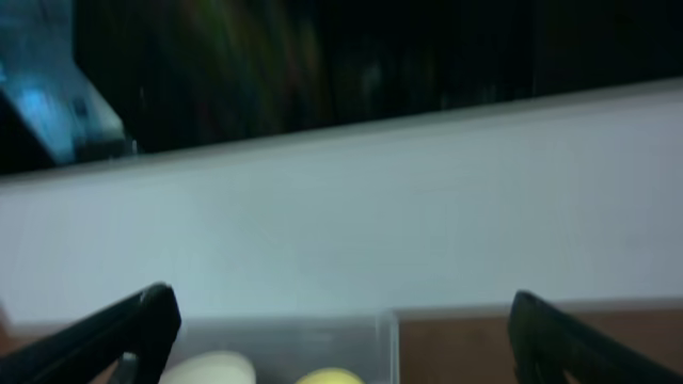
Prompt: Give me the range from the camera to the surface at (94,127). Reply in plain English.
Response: About 29.0 inches from the camera.

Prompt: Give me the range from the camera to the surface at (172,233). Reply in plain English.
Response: About 28.0 inches from the camera.

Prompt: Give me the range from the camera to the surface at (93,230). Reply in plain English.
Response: About 29.1 inches from the camera.

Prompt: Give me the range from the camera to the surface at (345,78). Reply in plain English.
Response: About 24.5 inches from the camera.

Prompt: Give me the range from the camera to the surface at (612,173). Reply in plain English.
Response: About 22.1 inches from the camera.

